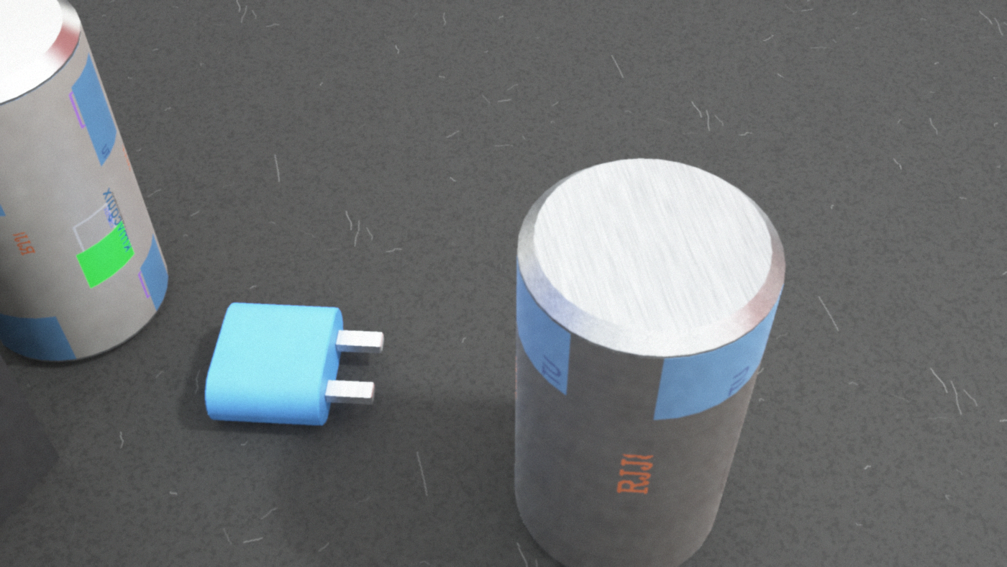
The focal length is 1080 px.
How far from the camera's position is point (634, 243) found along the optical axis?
0.869ft

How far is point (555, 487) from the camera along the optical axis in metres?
0.307

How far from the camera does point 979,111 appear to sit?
1.590 feet

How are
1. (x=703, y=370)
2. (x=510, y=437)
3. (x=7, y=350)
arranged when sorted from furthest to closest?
(x=7, y=350) > (x=510, y=437) > (x=703, y=370)

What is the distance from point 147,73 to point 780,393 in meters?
0.320

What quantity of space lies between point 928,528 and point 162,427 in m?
0.258

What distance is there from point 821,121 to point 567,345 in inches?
10.66

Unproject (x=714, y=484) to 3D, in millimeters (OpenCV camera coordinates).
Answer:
(60, 57, 309)

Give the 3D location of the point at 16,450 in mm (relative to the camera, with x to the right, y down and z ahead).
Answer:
(-155, 53, 345)

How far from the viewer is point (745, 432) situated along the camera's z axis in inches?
14.70

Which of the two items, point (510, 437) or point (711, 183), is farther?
point (510, 437)

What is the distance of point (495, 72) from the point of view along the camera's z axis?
19.84 inches

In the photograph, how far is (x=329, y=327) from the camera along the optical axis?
377 mm

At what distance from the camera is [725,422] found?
28.0 centimetres

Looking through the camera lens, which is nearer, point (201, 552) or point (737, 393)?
point (737, 393)

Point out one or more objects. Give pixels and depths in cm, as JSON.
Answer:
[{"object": "can", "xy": [636, 357], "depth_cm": 24.8}]

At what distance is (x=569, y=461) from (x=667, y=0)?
1.048 ft

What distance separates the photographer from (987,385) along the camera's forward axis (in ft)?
1.267
